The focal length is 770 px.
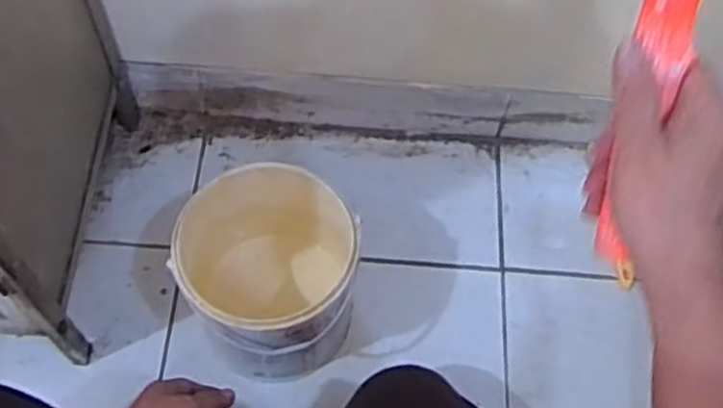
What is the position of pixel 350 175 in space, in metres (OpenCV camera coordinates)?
(-0.015, -0.038, 1.025)

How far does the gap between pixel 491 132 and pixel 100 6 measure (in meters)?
0.529

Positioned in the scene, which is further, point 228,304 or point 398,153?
point 398,153

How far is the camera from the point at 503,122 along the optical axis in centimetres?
105.1

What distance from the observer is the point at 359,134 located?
1.081 m

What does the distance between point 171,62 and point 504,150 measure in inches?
18.29

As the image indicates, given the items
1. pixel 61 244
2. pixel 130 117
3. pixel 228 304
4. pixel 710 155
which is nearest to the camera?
pixel 710 155

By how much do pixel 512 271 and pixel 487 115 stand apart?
0.714 ft

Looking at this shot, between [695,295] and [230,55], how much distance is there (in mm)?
716

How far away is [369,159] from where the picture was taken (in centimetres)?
105.3

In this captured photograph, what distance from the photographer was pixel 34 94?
2.305 feet

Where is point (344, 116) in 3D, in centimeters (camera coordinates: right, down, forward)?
(-2.3, -11.9, 105.6)

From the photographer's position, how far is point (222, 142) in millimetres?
1062

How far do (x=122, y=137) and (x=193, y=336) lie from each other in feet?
1.022

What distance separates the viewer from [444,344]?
0.925 m

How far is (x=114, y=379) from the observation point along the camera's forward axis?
35.26 inches

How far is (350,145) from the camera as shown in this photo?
1067 mm

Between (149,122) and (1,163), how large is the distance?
43.7 cm

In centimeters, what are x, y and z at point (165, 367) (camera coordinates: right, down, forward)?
(-23.1, 19.2, 90.7)

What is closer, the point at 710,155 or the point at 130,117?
the point at 710,155

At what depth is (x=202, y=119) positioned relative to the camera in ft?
3.503

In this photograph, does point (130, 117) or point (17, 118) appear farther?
point (130, 117)

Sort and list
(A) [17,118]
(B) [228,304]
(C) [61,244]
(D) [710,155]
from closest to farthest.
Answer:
(D) [710,155], (A) [17,118], (C) [61,244], (B) [228,304]
